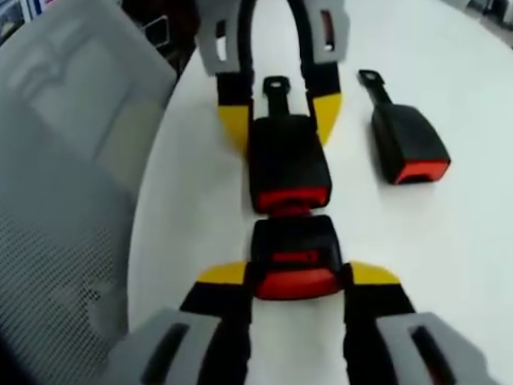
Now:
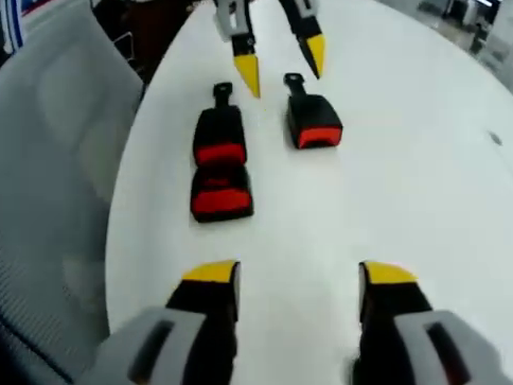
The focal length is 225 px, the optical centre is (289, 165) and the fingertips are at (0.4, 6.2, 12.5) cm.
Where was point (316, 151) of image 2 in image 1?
[413, 187]
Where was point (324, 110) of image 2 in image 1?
[429, 137]
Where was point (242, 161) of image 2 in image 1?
[321, 204]
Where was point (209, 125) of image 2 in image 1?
[269, 148]
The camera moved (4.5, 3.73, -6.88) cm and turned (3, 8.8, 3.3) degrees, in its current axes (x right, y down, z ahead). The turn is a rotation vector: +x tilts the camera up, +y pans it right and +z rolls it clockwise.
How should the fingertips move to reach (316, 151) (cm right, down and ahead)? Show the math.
Same point in image 1: (413, 187)
Lens distortion: too large to triangulate
Estimated depth ≈ 24.0 cm
Right of the camera = (x - centre x) * depth / focal length = (316 - 289) * 24.0 / 225 = 2.9 cm
Down from the camera = (y - centre y) * depth / focal length = (151 - 165) * 24.0 / 225 = -1.5 cm
From the fingertips = (right, down, depth) - fingertips = (2.9, -1.5, 24.0) - (0.4, 6.2, 12.5) = (2.5, -7.7, 11.5) cm
Between the fingers? no
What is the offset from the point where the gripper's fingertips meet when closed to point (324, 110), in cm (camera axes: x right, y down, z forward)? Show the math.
Same point in image 1: (429, 137)
Lens distortion: too large to triangulate
Estimated depth ≈ 23.5 cm
Right of the camera ≈ 3.8 cm
Down from the camera ≈ -5.9 cm
From the fingertips = (right, down, depth) - fingertips = (3.8, -5.9, 23.5) - (0.4, 6.2, 12.5) = (3.4, -12.1, 11.0) cm
Between the fingers? no
